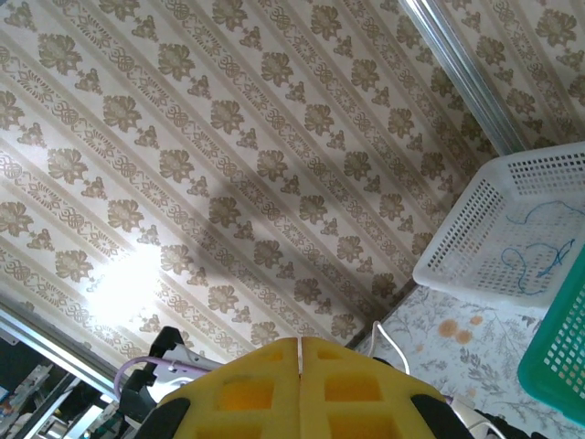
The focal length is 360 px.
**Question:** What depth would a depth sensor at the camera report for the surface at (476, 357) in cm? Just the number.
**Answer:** 59.8

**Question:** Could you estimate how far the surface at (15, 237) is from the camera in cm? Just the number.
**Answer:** 66.2

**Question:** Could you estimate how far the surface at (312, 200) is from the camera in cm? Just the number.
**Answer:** 79.7

